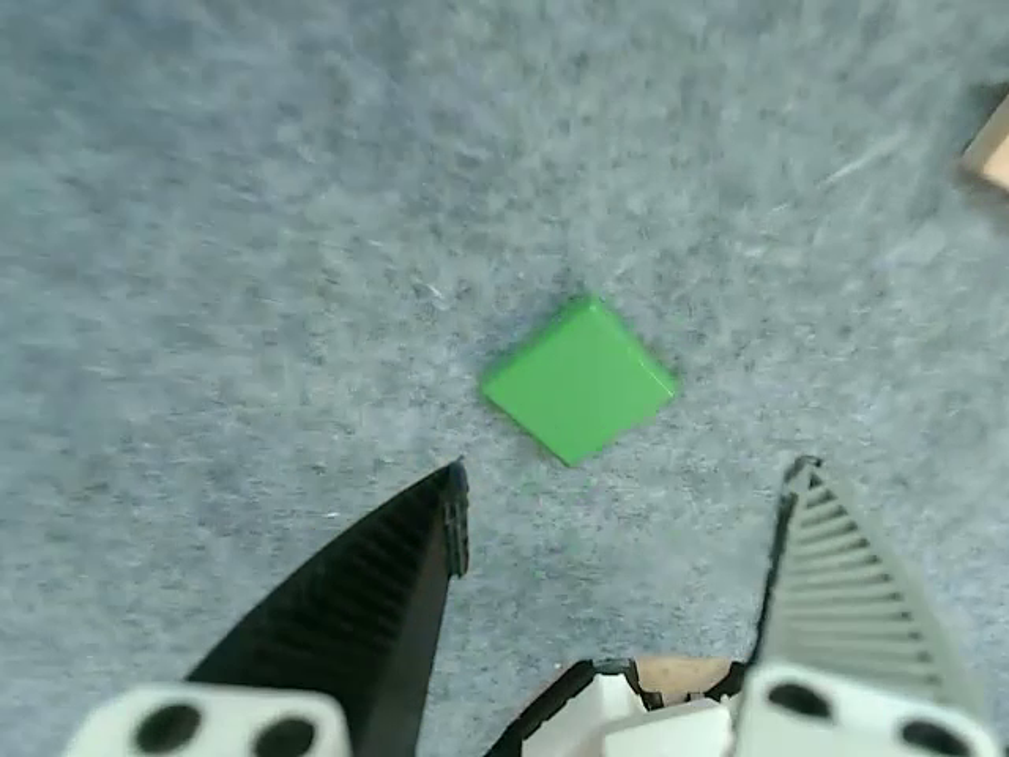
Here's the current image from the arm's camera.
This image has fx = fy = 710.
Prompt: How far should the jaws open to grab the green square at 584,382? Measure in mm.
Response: Maybe 35 mm.

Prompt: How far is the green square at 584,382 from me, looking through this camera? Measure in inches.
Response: 6.6 in from the camera.

